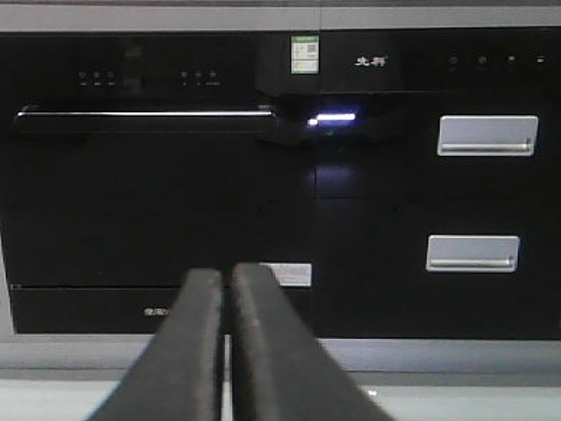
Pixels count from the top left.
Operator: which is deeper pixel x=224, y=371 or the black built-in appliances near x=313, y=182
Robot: The black built-in appliances near x=313, y=182.
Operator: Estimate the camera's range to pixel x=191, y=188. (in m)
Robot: 1.277 m.
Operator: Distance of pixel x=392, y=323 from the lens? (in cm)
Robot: 142.5 cm.
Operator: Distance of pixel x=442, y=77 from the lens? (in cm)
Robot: 119.1 cm.
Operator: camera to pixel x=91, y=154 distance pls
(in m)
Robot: 1.234 m.
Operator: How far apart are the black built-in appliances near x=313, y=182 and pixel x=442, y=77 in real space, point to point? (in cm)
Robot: 28.2 cm.
